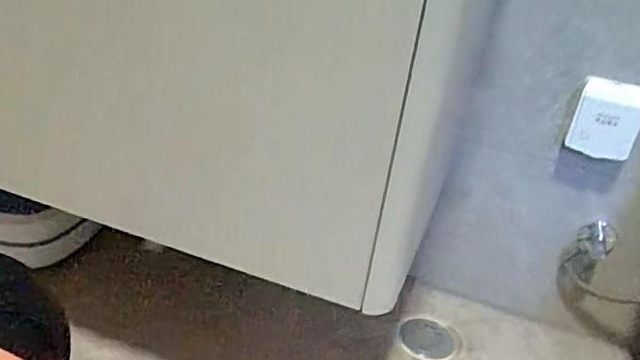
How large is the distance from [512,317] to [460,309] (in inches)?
3.92

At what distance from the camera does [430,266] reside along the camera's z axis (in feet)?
3.541

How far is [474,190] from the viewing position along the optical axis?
3.334 ft

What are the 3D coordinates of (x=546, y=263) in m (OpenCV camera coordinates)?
(0.406, 0.150, 1.061)

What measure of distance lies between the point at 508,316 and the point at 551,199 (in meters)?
0.230

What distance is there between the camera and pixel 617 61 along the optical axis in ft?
2.889

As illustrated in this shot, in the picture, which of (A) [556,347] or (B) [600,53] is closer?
(B) [600,53]

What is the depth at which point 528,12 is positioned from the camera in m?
0.805

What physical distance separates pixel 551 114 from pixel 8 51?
778 mm

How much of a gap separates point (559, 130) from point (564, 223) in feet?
0.575

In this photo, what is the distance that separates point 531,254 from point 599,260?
0.373 ft

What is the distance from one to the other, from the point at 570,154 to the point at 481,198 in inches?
6.40

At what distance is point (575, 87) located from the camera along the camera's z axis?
2.974 ft

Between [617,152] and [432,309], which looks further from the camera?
[432,309]

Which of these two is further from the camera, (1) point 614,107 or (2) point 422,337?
(2) point 422,337

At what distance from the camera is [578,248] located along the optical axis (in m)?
1.002

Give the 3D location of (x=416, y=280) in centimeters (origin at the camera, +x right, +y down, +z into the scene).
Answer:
(17.6, 18.4, 108.7)

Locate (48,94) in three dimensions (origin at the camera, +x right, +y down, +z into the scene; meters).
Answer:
(-0.218, -0.068, 0.487)

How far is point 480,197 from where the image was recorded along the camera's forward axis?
1022 millimetres

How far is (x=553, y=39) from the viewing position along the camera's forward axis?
849 millimetres

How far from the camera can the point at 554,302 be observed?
1072mm
